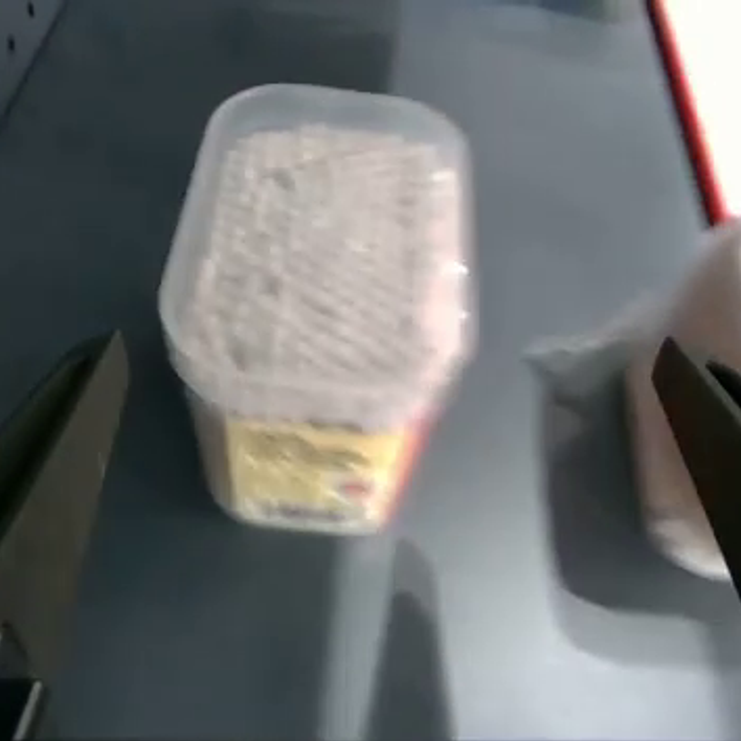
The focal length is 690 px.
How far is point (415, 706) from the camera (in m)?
0.175
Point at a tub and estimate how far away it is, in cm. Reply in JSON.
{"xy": [317, 294], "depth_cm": 13.9}
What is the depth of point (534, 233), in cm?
26.9
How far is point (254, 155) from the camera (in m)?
0.158
